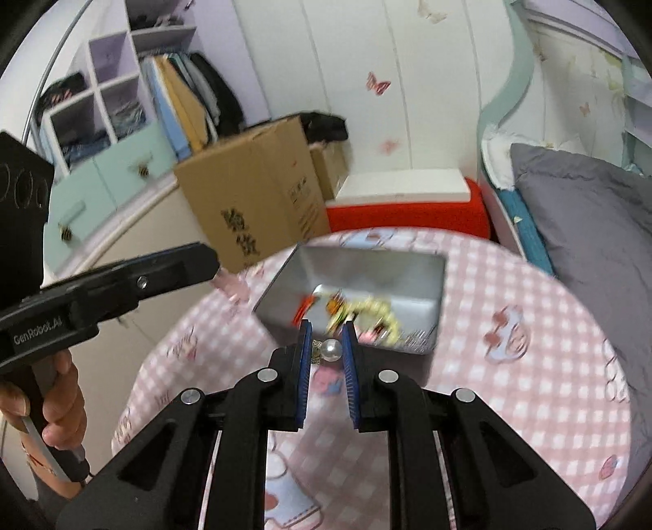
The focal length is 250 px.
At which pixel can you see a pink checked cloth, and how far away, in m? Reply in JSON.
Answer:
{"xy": [529, 347], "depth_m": 0.164}

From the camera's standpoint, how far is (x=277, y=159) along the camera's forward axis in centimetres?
74.6

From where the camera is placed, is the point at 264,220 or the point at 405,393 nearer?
the point at 405,393

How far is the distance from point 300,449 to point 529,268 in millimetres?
303

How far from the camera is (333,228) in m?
1.204

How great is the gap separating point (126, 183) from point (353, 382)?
3.489 ft

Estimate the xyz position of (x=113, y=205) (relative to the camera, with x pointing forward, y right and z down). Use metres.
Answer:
(0.676, -0.792, -0.224)

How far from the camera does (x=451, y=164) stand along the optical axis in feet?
3.751

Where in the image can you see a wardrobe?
[122, 122]

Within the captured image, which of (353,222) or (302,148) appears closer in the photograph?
(302,148)

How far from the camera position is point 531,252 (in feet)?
1.874

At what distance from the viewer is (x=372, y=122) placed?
1.128m

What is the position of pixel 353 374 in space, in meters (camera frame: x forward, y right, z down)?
(0.081, 0.010, 0.038)

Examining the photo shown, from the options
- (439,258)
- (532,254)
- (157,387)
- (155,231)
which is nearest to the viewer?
(439,258)

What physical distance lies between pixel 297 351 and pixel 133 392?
0.302 meters

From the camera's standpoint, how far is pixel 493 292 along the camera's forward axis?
0.220 metres

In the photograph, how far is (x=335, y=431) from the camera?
167mm

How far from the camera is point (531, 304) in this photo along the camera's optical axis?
0.634ft

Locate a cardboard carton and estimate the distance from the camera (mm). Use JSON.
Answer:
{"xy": [252, 204], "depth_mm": 809}

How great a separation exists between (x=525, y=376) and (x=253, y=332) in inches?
10.87

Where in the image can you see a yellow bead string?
[379,310]

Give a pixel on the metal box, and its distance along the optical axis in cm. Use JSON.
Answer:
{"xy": [407, 264], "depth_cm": 21.5}

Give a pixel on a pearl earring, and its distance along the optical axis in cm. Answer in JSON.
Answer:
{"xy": [331, 350], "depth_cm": 12.1}
